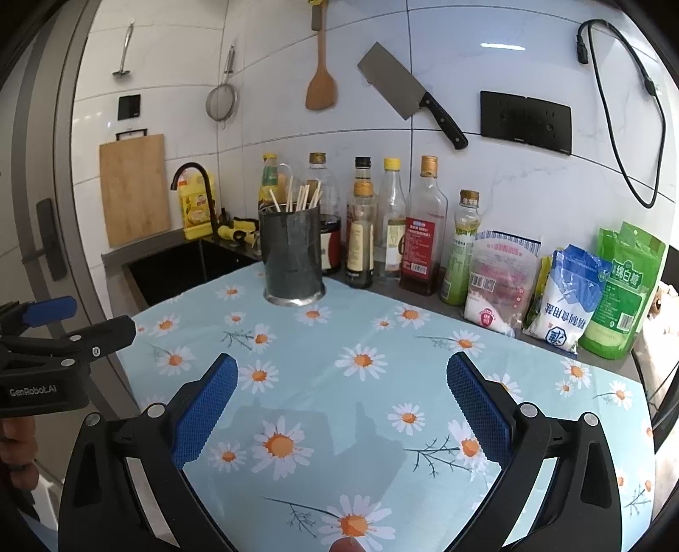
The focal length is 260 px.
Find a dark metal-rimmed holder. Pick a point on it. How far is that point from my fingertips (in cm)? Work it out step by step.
Where the fingertips would meet: pixel (341, 354), depth ≈ 12.9 cm
Dark metal-rimmed holder: pixel (291, 236), depth ≈ 40.0 cm
Ahead = object depth - fingertip depth = 40.0 - 12.9 = 27.1 cm
Right of the fingertips ≈ -7.5 cm
Down from the fingertips ≈ -10.8 cm
Straight-line distance = sqrt(ahead^2 + right^2 + down^2) = sqrt(27.1^2 + (-7.5)^2 + (-10.8)^2) = 30.1 cm
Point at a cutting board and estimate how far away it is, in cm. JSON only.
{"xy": [135, 187], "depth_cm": 63.8}
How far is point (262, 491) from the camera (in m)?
0.164
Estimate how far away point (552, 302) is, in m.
0.307
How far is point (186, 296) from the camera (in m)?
0.464
